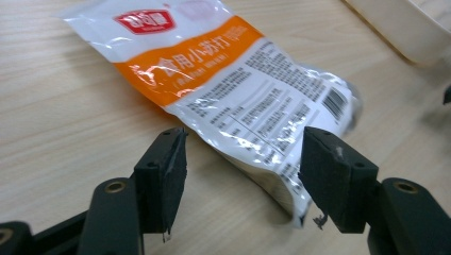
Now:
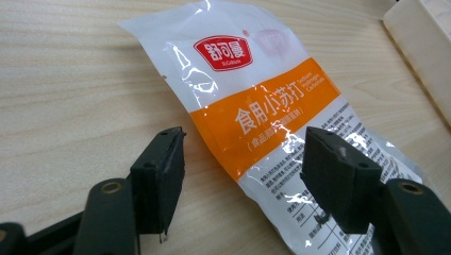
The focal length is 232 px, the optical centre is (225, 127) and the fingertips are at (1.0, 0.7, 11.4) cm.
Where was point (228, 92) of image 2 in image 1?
[149, 48]
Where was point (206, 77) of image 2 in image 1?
[127, 39]
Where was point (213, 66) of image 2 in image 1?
[133, 31]
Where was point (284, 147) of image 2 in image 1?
[209, 82]
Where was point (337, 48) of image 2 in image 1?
[272, 7]
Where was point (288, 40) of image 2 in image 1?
[214, 7]
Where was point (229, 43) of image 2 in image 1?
[150, 14]
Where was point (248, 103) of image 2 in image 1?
[171, 54]
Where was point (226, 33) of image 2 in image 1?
[146, 7]
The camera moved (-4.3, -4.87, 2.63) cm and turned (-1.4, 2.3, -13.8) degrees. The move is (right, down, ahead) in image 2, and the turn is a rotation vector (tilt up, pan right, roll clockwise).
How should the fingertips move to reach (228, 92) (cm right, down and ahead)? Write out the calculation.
Same point in image 1: (149, 48)
Lens distortion: small
Corrected for the turn = (149, 48) rotated by (1.4, -2.3, 13.8) degrees = (160, 23)
Disparity in y = 23 - 92 = -69 px
Pixels from centre = 23 - 127 = -104 px
Depth = (focal length × move down - pixels from centre × move ahead) / disparity = (232 × (-4.87) - (-104) × 2.63) / (-69) = (-1129.84 - (-273.52)) / (-69) = -856.32 / (-69) = 12.4 cm
Right of the camera = (x - centre x) × depth / focal length = (228 - 225) × 12.4 / 232 = 0.2 cm
Down from the camera = (y - centre y) × depth / focal length = (92 - 127) × 12.4 / 232 = -1.9 cm
Offset = (right, down, depth) - fingertips = (0.2, -1.9, 12.4) - (1.0, 0.7, 11.4) = (-0.8, -2.6, 1.0) cm
Would the fingertips close on that exact spot? no
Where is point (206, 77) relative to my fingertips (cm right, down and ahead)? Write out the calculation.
Same point in image 1: (127, 39)
Lens distortion: small
Corrected for the turn = (127, 39) rotated by (1.4, -2.3, 13.8) degrees = (140, 8)
Disparity in y = 8 - 77 = -69 px
Pixels from centre = 8 - 127 = -119 px
Depth = (focal length × move down - pixels from centre × move ahead) / disparity = (232 × (-4.87) - (-119) × 2.63) / (-69) = (-1129.84 - (-312.97)) / (-69) = -816.87 / (-69) = 11.8 cm
Right of the camera = (x - centre x) × depth / focal length = (206 - 225) × 11.8 / 232 = -1.0 cm
Down from the camera = (y - centre y) × depth / focal length = (77 - 127) × 11.8 / 232 = -2.5 cm
Offset = (right, down, depth) - fingertips = (-1.0, -2.5, 11.8) - (1.0, 0.7, 11.4) = (-2.0, -3.2, 0.4) cm
Would the fingertips close on that exact spot? no
